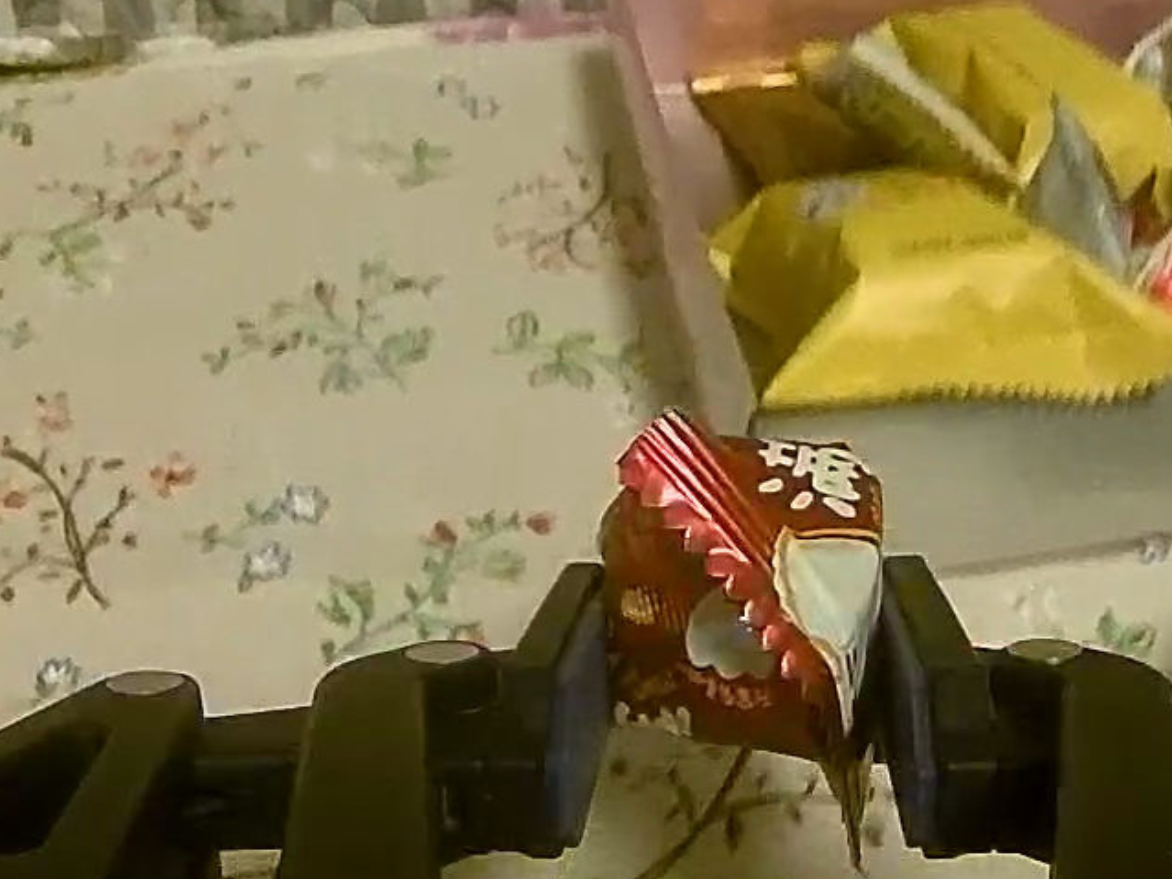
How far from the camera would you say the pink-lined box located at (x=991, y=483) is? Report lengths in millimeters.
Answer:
The pink-lined box located at (x=991, y=483) sits about 234 mm away.
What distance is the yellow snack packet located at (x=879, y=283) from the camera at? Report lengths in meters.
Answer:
Looks like 0.224 m.
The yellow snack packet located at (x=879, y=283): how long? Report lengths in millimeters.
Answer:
My estimate is 74 mm.
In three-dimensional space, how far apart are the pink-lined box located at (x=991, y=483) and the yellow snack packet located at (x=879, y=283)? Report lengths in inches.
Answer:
I get 1.6 in.
